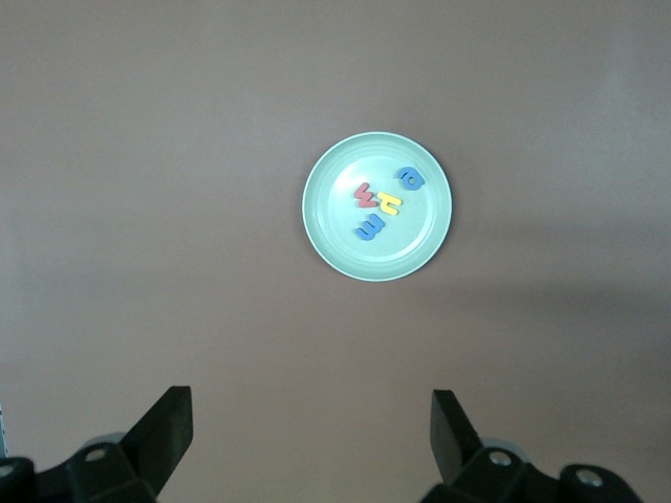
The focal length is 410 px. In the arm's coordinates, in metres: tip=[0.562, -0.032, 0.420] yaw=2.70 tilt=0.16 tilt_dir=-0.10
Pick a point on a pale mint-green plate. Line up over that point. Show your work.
Pale mint-green plate: at (388, 161)
Where the gripper would land: (377, 257)
Offset right in the image ~ 0.017 m
Offset up in the image ~ 0.131 m
Image right, in the arm's axes = (cos(yaw), sin(yaw)) = (cos(2.70), sin(2.70)) = (-0.904, 0.427)
Image up, in the arm's axes = (-sin(yaw), cos(yaw)) = (-0.427, -0.904)
Move = offset right * image right + offset up * image up = 0.017 * (-0.904, 0.427) + 0.131 * (-0.427, -0.904) = (-0.071, -0.111) m
Goal = tip + move = (0.562, -0.032) + (-0.071, -0.111) = (0.491, -0.143) m
Length of the move = sqrt((-0.071)**2 + (-0.111)**2) = 0.132 m
Lined up already (within 0.02 m)? 0.132 >= 0.02, so no
